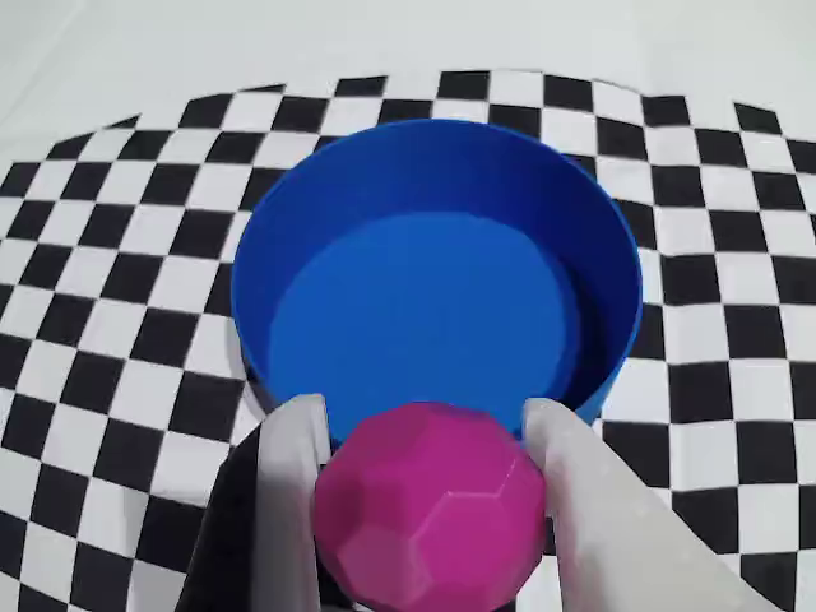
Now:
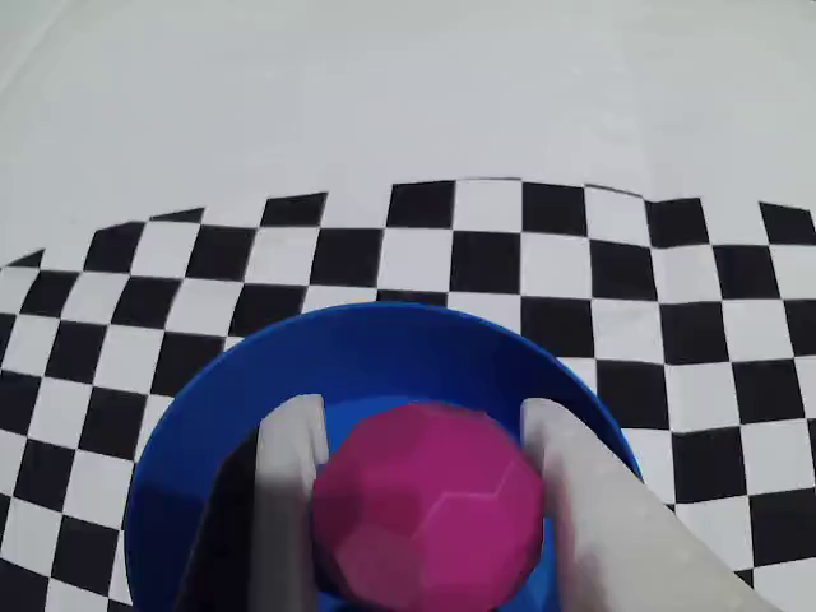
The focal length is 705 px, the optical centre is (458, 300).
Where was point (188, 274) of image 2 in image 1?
[272, 129]
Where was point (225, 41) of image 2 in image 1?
out of view
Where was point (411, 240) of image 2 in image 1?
[455, 108]
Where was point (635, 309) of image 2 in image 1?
[631, 166]
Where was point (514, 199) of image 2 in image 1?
[537, 86]
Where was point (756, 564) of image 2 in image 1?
[731, 356]
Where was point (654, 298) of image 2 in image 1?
[646, 160]
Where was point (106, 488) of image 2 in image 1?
[192, 285]
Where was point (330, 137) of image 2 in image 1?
[390, 37]
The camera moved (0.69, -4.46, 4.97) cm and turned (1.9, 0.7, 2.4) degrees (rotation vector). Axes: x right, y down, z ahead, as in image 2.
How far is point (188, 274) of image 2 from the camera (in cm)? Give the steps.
In image 1: (272, 129)
Lens distortion: too large to triangulate
Depth: about 19.8 cm
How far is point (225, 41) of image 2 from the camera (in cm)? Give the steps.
In image 1: out of view, so can't triangulate
Depth: about 26.5 cm
